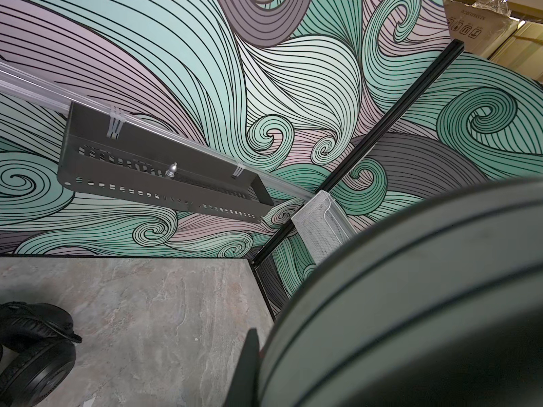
farther from camera: the spot at pixel (176, 362) or the spot at pixel (258, 380)?
spot at pixel (176, 362)
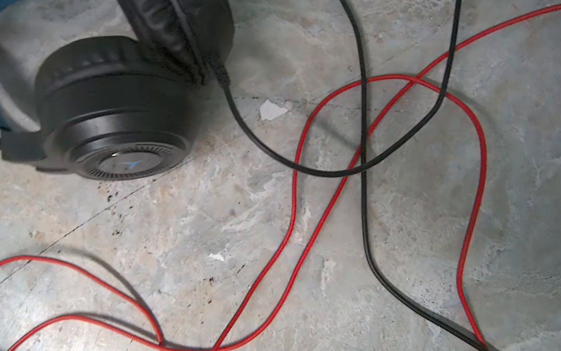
farther from camera: the spot at pixel (428, 120) or the spot at pixel (92, 92)?
spot at pixel (428, 120)
